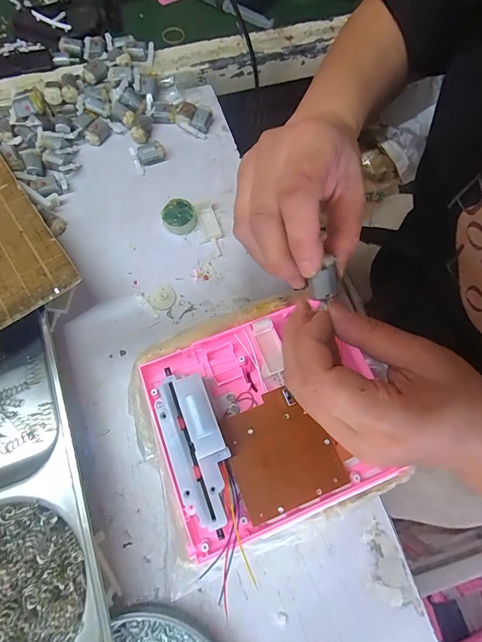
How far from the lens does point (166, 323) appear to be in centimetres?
31.8

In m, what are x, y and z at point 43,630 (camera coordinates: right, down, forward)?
(-0.117, 0.180, 0.220)

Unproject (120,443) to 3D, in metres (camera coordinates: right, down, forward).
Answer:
(-0.097, 0.096, 0.288)

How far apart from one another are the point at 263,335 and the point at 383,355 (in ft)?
0.334

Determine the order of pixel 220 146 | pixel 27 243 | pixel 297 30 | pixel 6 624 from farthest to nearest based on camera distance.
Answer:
1. pixel 297 30
2. pixel 220 146
3. pixel 27 243
4. pixel 6 624

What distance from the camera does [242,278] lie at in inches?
13.20

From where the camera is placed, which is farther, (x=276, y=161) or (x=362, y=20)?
(x=362, y=20)

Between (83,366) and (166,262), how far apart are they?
121 millimetres

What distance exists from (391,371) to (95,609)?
0.226 metres

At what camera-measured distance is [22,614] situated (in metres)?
0.220

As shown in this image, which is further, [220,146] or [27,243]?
[220,146]

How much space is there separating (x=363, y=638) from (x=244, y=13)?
2.100 feet

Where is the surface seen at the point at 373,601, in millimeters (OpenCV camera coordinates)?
(91, 194, 277)

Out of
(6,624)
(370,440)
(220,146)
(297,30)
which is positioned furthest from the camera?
(297,30)

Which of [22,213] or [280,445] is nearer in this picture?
[280,445]

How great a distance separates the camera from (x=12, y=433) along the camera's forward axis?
0.275 metres

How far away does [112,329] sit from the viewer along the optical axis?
0.313m

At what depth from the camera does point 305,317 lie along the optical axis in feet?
0.687

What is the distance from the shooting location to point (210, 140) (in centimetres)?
38.0

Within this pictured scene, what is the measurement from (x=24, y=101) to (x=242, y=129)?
705mm

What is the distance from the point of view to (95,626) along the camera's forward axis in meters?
0.224

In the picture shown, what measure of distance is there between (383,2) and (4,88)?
405 mm

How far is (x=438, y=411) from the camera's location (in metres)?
0.178
